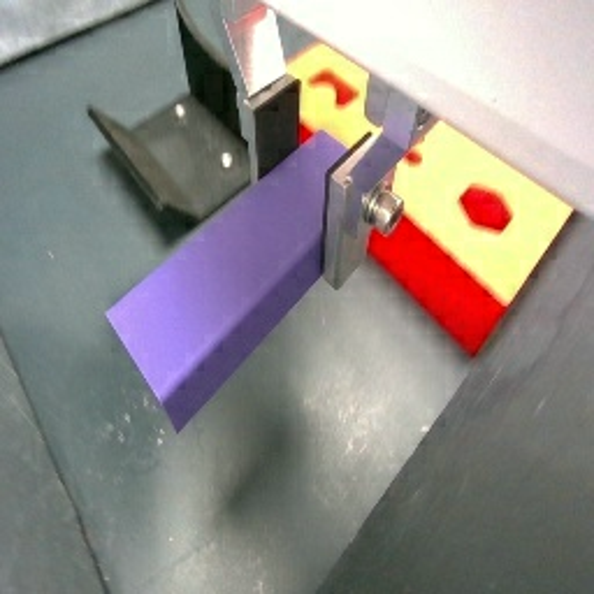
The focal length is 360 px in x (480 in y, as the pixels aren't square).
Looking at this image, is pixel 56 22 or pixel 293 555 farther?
pixel 56 22

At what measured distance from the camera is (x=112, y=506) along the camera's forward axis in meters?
0.204

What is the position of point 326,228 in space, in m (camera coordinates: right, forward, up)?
(0.012, 0.120, 0.017)

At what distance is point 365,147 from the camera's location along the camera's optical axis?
10.6 centimetres

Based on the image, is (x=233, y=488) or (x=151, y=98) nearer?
(x=233, y=488)

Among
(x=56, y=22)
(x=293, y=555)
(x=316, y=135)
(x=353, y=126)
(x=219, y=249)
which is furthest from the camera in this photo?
(x=56, y=22)

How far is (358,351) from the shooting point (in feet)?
0.818

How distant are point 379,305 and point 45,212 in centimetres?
28.2

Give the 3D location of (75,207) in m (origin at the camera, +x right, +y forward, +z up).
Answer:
(-0.184, 0.307, 0.057)

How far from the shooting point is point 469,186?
252 millimetres

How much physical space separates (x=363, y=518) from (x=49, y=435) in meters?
0.193

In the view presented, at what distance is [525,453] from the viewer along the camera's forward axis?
17.0 cm

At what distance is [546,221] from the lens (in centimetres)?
23.7

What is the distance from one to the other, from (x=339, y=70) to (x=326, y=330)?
0.176 meters

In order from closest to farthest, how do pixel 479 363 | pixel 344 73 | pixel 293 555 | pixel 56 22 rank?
pixel 293 555 → pixel 479 363 → pixel 344 73 → pixel 56 22

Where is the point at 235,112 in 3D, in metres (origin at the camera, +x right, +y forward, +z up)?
(-0.049, 0.320, 0.123)

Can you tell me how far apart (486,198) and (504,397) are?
11.0 cm

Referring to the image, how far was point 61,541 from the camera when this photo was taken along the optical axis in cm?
18.1

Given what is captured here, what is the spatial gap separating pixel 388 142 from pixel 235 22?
5.8cm

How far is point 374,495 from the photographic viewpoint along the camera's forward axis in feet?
0.684

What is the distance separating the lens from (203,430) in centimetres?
22.4

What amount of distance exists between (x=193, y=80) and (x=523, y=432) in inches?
13.62

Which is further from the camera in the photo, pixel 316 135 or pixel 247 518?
pixel 247 518
